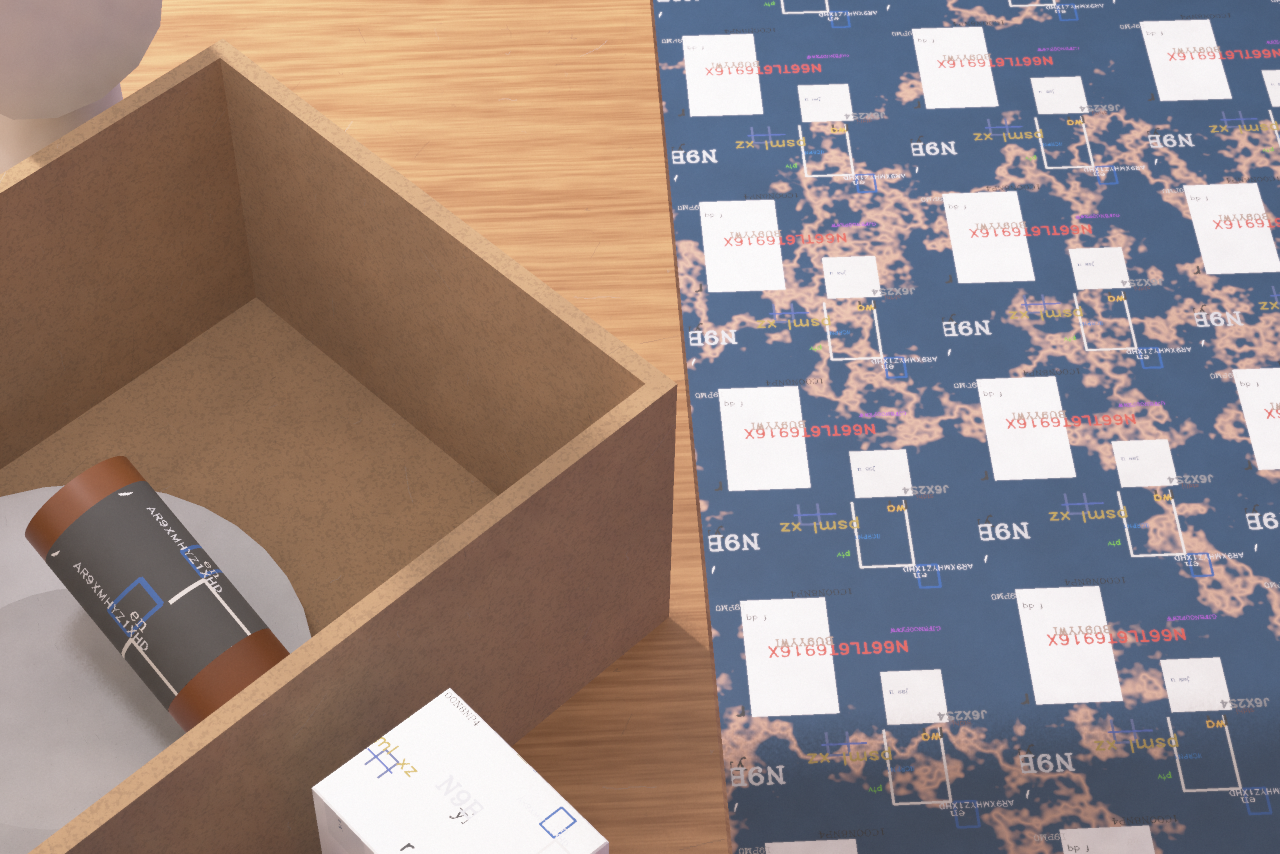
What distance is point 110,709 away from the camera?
1.20 meters

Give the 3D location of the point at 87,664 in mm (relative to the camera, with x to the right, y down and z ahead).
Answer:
(-254, 109, 1210)

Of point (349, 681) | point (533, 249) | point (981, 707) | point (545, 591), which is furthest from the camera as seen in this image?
point (981, 707)

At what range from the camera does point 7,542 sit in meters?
1.24

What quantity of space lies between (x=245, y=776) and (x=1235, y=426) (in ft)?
4.29

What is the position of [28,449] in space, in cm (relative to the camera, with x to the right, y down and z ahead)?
(-30.1, 1.1, 129.4)

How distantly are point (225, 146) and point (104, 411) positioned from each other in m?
0.15

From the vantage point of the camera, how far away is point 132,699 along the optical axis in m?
1.20

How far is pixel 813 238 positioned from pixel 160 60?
2.993 ft

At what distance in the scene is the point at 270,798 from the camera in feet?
3.46

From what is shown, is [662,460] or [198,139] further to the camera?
[198,139]

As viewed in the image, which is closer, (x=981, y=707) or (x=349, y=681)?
(x=349, y=681)

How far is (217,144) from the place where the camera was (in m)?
1.27

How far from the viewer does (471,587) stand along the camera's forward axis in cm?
107.7

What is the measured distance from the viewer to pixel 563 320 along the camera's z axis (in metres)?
1.13

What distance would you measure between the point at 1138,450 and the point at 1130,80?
440 mm

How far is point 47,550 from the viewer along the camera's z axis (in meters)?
1.15
